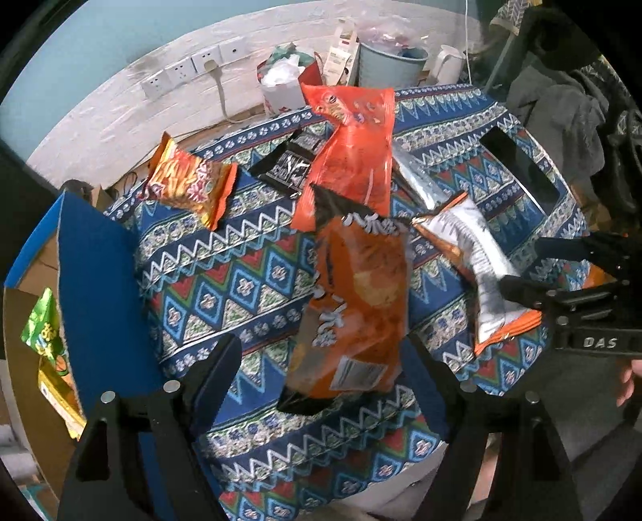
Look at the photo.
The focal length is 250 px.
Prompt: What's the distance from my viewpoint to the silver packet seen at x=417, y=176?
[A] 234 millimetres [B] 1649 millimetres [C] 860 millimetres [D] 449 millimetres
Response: A

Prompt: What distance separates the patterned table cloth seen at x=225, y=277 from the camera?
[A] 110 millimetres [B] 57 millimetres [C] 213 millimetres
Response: C

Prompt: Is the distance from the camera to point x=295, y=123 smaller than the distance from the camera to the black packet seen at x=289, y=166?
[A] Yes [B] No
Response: B

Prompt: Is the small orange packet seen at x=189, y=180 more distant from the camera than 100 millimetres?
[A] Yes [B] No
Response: A

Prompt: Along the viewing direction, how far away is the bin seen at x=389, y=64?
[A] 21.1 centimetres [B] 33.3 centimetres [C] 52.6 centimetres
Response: C

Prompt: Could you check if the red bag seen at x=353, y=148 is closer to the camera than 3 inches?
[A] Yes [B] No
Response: B

